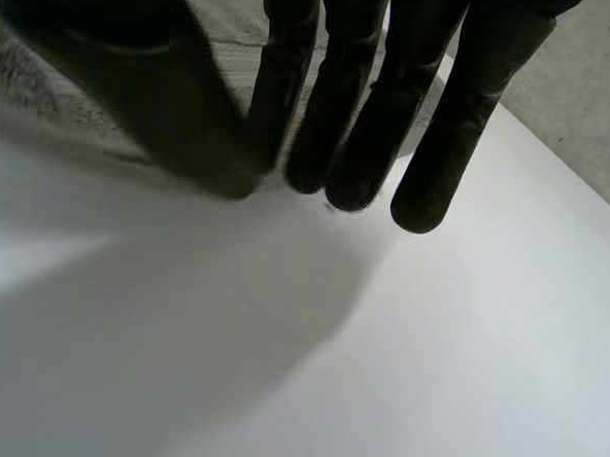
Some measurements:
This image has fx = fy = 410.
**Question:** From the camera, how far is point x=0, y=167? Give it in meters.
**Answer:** It's 0.122 meters away.

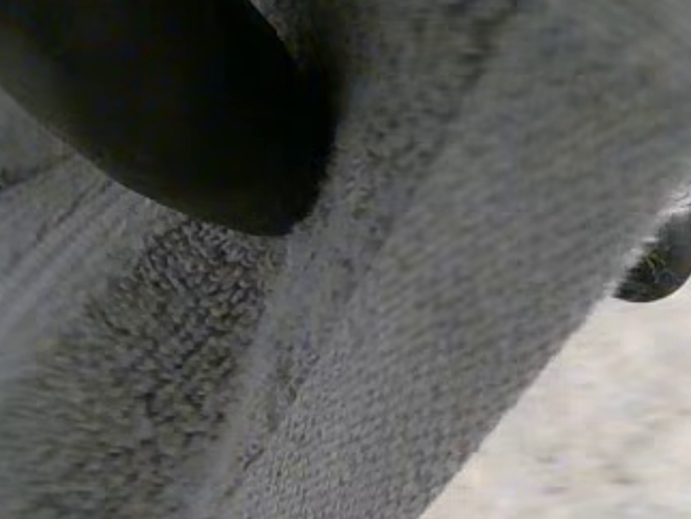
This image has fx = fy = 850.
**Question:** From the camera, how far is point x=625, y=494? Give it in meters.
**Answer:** It's 0.539 meters away.

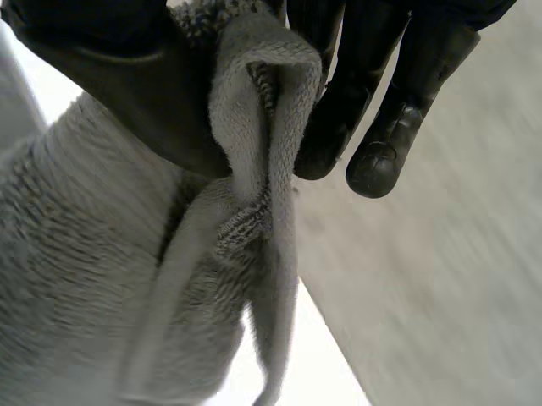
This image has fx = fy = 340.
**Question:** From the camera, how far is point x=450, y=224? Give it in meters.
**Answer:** It's 0.488 meters away.

